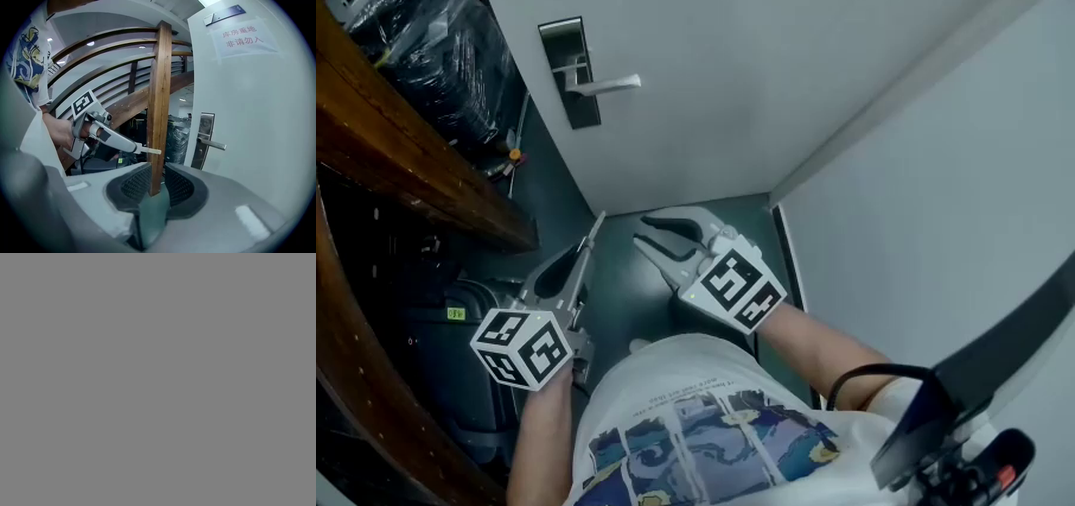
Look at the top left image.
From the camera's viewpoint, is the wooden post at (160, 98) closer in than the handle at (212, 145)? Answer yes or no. no
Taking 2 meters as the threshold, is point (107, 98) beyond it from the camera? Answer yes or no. no
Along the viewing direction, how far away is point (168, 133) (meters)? 1.134 meters
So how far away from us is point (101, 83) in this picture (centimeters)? 126.1 centimeters
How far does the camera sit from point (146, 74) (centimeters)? 176.9 centimeters
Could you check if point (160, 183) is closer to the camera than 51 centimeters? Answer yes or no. no
